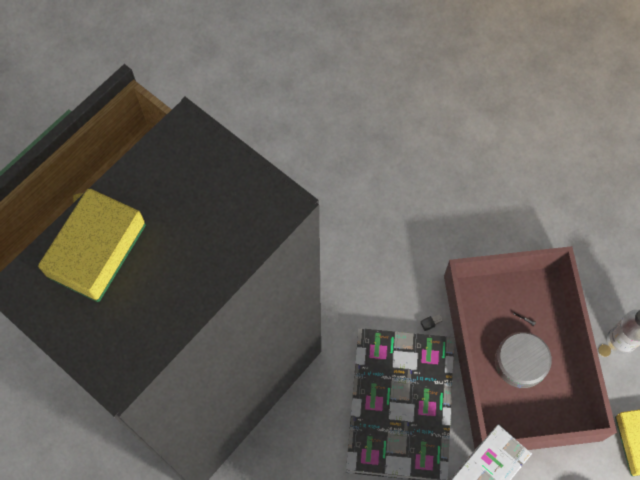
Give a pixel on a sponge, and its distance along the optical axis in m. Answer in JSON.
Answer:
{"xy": [92, 245], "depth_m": 0.886}

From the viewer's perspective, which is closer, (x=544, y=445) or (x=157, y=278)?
(x=157, y=278)

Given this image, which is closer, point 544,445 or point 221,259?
point 221,259

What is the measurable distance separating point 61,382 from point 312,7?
82.9 centimetres

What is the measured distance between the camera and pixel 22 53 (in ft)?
5.545

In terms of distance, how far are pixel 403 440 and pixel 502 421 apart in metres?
0.165

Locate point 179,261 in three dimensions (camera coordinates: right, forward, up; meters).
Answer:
(-0.142, 0.915, -0.022)

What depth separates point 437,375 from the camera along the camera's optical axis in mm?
1420

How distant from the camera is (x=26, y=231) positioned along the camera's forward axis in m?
1.036

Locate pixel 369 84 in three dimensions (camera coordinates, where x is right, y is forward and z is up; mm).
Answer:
(91, 1660, 285)

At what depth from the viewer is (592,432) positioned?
4.404 ft

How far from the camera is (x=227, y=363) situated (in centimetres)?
104.7

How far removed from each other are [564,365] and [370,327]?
317 millimetres

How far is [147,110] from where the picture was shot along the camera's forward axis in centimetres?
105.6

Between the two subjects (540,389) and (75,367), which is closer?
(75,367)

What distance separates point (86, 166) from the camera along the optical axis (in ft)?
3.449

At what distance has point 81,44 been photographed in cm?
169.7

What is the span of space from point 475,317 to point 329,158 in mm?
380
